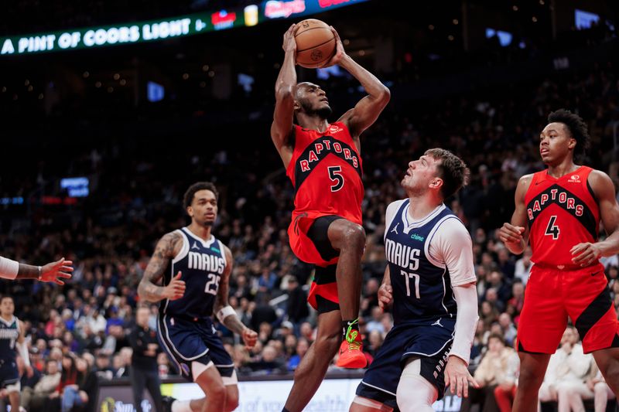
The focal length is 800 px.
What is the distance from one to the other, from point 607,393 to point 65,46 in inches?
884

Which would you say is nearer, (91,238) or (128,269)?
(128,269)

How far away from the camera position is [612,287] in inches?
429

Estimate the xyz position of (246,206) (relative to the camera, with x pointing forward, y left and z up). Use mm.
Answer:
(22562, 1771, 0)

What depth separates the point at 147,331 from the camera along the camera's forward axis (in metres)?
11.8

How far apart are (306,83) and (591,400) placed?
19.0 feet

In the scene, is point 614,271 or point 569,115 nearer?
point 569,115

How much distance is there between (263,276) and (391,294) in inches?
480

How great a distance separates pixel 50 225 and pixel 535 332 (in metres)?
24.0

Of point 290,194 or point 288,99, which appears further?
point 290,194

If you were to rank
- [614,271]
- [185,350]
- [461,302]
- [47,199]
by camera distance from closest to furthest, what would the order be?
1. [461,302]
2. [185,350]
3. [614,271]
4. [47,199]

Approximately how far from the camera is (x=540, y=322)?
599 centimetres

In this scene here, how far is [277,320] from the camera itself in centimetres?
1541

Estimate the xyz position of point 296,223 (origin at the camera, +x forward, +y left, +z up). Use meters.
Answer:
(5.96, 0.09, -0.13)

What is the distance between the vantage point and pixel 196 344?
7453 mm

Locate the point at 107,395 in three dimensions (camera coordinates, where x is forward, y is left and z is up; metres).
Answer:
(12.59, 3.16, -2.97)

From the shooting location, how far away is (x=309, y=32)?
6.00 m

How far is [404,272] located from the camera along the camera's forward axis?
5258mm

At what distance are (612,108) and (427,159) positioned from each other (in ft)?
47.1

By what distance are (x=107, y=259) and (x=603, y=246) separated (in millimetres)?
19741

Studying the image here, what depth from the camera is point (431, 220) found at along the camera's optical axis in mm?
5254

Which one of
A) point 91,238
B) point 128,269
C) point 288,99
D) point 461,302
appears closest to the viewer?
point 461,302

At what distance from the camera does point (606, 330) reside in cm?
583
